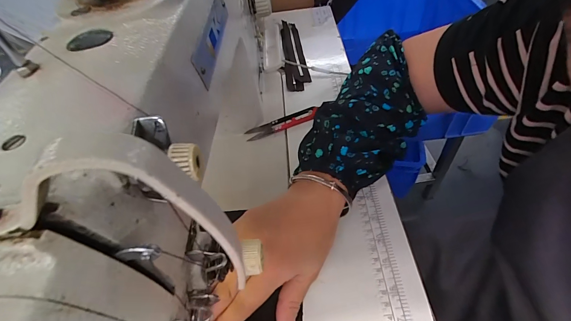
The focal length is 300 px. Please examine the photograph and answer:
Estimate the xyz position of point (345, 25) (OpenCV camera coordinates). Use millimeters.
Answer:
(179, -403, 905)

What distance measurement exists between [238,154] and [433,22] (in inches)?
36.76

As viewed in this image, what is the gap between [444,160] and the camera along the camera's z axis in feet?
3.24

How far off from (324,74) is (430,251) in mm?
309

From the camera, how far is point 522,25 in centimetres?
24.6

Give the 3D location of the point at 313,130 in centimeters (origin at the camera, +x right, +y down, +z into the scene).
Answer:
(3.0, -3.3, 32.8)

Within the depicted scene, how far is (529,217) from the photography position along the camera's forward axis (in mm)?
263

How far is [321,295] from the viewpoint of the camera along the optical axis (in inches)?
10.94

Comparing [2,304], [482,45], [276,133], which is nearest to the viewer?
[2,304]

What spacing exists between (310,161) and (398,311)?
0.15m

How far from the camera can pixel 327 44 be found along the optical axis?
56.2cm

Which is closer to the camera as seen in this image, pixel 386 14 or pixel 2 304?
pixel 2 304

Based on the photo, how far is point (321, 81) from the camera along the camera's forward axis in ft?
1.55

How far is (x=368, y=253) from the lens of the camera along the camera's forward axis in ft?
0.97

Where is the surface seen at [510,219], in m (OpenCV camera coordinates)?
(0.220, 0.058, 0.296)

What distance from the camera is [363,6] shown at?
900 mm

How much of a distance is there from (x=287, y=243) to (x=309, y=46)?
41.9 centimetres

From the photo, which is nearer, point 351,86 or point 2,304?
point 2,304

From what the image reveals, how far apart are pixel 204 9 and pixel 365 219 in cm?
24.4

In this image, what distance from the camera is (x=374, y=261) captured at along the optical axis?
0.955 feet

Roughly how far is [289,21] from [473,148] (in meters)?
0.93

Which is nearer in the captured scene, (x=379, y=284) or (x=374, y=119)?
(x=379, y=284)

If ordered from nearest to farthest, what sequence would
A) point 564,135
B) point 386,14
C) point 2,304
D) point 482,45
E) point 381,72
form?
point 2,304, point 564,135, point 482,45, point 381,72, point 386,14
